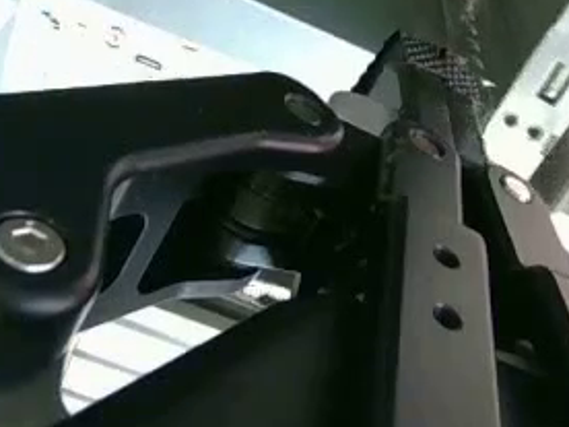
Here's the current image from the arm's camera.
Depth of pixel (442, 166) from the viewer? About 11.8 cm
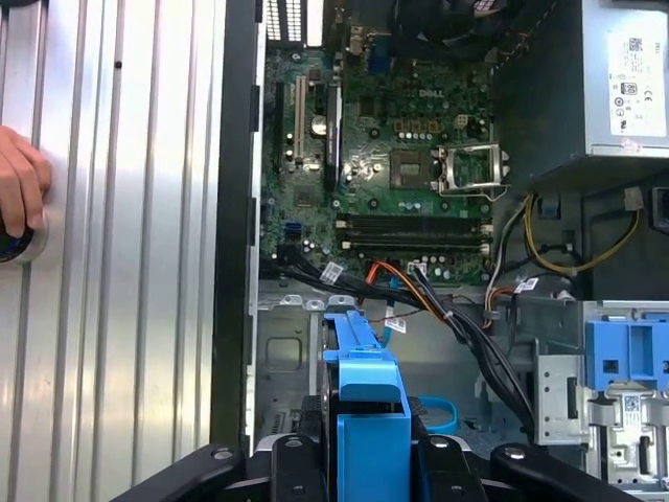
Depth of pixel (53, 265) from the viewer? About 42.2 cm
